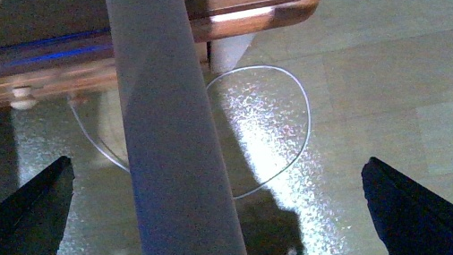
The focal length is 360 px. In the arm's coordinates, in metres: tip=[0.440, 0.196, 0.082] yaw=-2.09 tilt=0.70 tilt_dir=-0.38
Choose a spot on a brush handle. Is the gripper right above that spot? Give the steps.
Brush handle: pixel (160, 97)
Spot straight below the gripper: (214, 171)
Gap right in the picture ≈ -0.013 m
Gap up in the picture ≈ 0.019 m
Picture right, in the arm's axes = (cos(yaw), sin(yaw)) = (cos(-2.09), sin(-2.09)) = (-0.496, -0.868)
Picture up, in the arm's axes = (-sin(yaw), cos(yaw)) = (0.868, -0.496)
Move = gap right × picture right + gap up × picture up = -0.013 × (-0.496, -0.868) + 0.019 × (0.868, -0.496) = (0.023, 0.002) m
Target = tip + move = (0.440, 0.196) + (0.023, 0.002) = (0.463, 0.198) m
Length of the move = √(0.023² + 0.002²) = 0.023 m
Lined up (within 0.02 m)? 0.023 ≥ 0.02, so no
